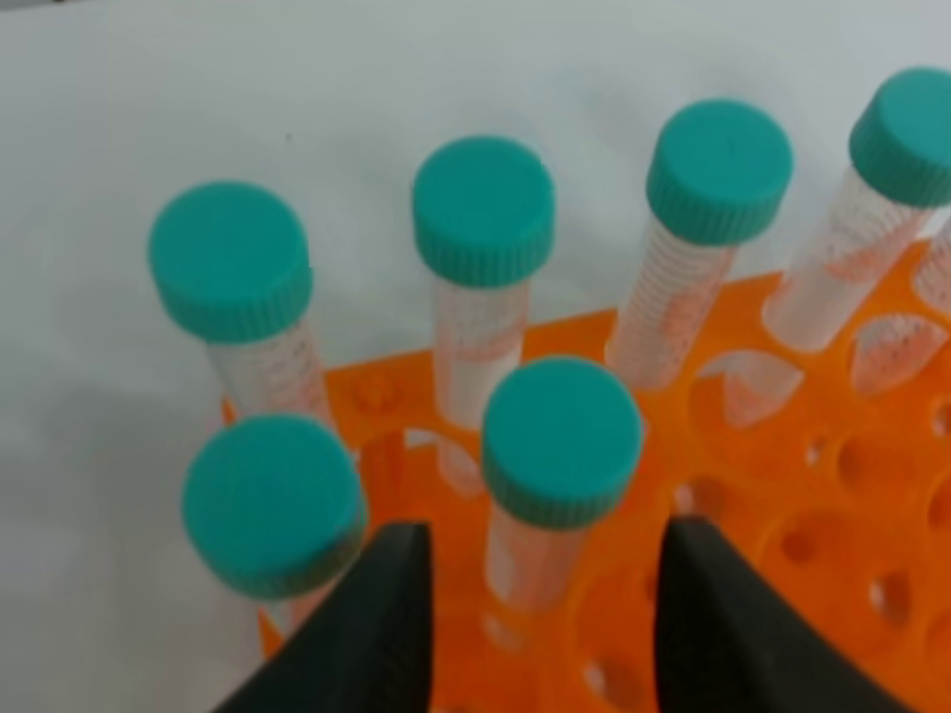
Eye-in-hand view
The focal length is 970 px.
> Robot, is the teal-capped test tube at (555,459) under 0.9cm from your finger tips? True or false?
false
